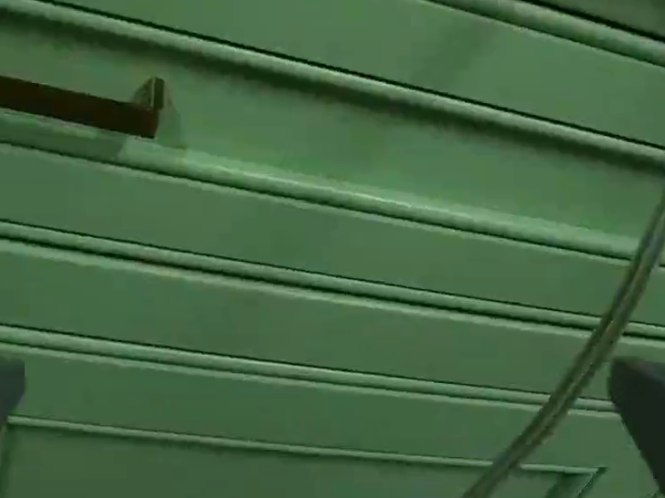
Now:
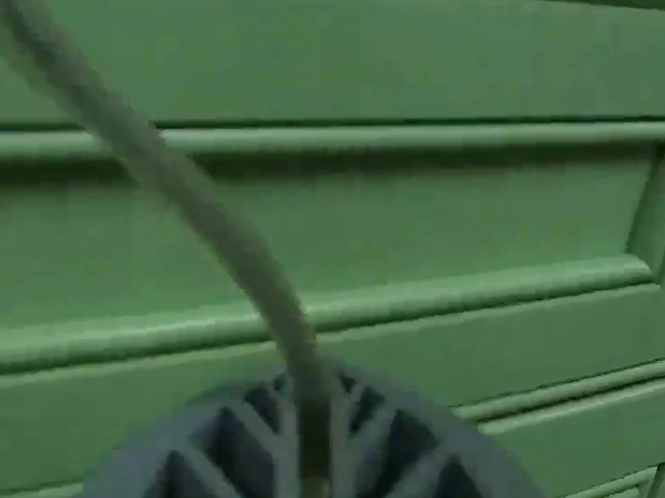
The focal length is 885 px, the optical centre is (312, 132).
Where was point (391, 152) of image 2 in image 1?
[618, 154]
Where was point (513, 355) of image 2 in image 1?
[650, 298]
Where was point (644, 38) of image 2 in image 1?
out of view
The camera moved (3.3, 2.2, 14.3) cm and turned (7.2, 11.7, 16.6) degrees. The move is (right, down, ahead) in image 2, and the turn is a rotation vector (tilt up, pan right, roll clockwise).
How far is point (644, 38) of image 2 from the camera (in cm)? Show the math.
Same point in image 1: out of view, so can't triangulate
Estimated depth: about 23.0 cm
